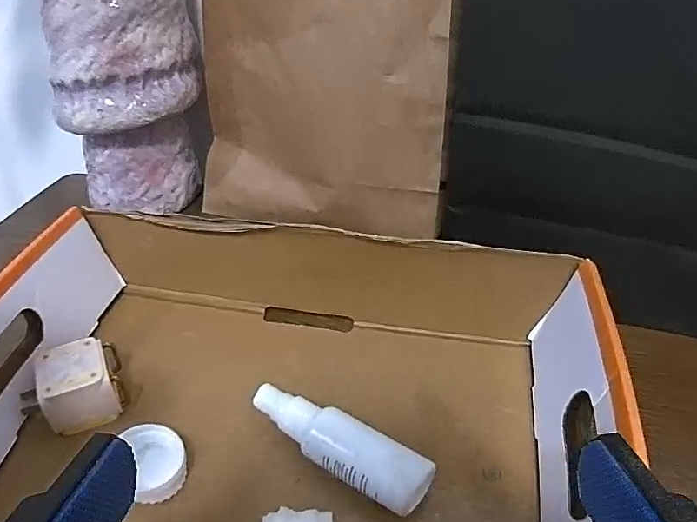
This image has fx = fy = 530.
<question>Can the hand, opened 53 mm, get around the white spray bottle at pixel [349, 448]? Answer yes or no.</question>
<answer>Yes</answer>
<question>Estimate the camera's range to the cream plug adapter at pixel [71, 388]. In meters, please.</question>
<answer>0.245 m</answer>
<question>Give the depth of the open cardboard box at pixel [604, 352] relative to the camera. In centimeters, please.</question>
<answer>22.8 cm</answer>
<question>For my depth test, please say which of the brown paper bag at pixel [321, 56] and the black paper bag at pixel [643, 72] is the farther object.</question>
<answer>The brown paper bag</answer>
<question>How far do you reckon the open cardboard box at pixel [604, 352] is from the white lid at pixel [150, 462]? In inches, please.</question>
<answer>8.7 in</answer>
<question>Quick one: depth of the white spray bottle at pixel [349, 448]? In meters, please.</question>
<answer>0.232 m</answer>
